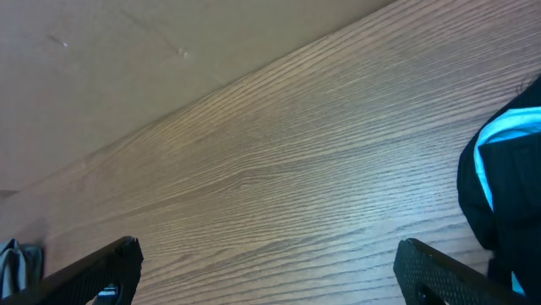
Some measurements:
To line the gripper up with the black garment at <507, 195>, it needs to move 19.1 cm to the right.
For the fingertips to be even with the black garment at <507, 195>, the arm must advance 11.3 cm.
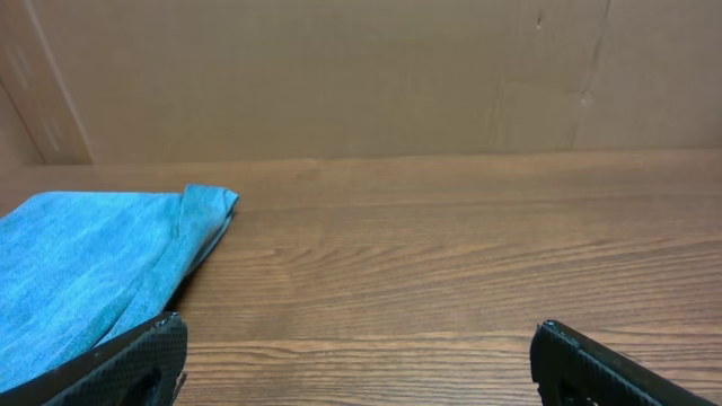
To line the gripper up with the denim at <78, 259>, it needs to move 27.4 cm to the left.
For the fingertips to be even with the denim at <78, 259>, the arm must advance 21.8 cm.
